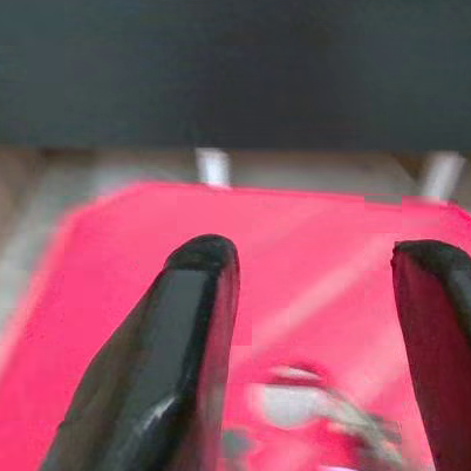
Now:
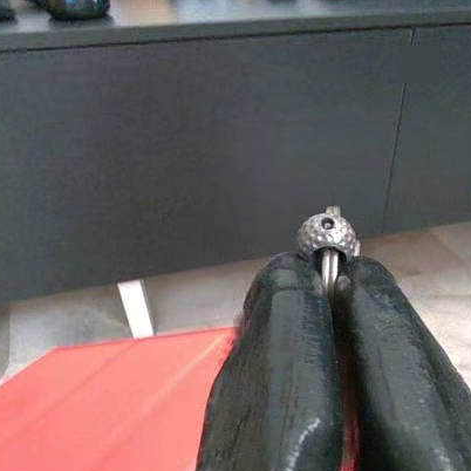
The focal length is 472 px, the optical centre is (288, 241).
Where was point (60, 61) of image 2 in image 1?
out of view
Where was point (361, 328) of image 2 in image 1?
on the gripper
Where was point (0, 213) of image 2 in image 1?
[96, 49]
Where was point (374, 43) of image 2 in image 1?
out of view
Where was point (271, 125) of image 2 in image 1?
out of view
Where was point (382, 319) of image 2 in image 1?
on the gripper
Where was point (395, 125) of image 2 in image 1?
out of view
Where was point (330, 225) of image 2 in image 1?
moved
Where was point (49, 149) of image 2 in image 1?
out of view
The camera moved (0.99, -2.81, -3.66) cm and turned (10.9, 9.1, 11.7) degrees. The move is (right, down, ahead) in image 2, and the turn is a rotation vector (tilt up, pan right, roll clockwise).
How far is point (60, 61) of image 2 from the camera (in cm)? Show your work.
Same point in image 1: out of view, so can't triangulate
Depth by eye ≈ 48.3 cm
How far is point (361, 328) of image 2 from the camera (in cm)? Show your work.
Same point in image 1: it moves with the camera, so can't triangulate
Depth by eye ≈ 6.8 cm
